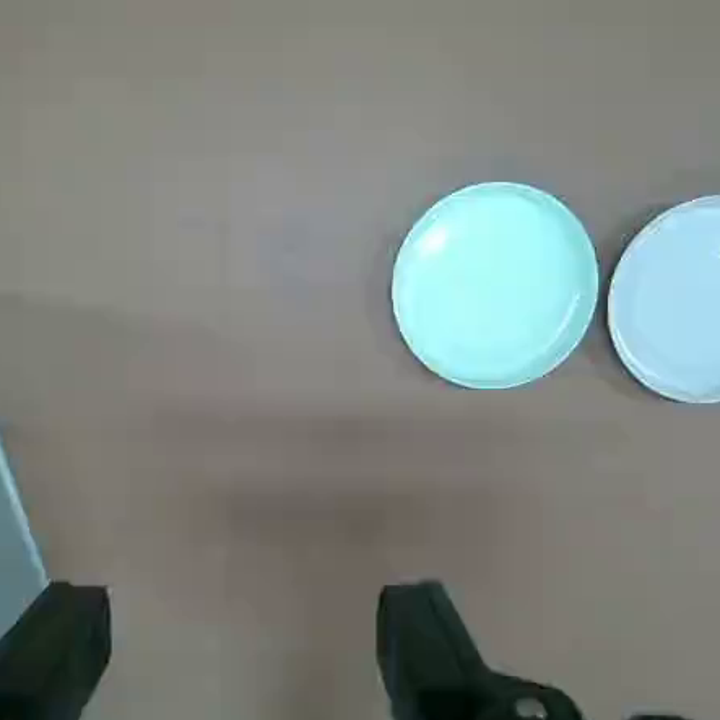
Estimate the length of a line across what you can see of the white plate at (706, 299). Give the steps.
Real span: about 18.6 cm
Edge pixels: (704, 197), (704, 403)
Span in pixels = 403 - 197 = 206 px
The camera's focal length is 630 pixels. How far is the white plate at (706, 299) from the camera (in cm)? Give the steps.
Depth = focal length * real span / span in pixels = 630 * 18.6 / 206 = 56.9 cm
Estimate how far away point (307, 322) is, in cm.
59.4
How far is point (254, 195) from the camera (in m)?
0.579
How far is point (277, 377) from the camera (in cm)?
60.2
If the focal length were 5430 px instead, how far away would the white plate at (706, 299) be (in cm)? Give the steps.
Depth = focal length * real span / span in pixels = 5430 * 18.6 / 206 = 490.3 cm
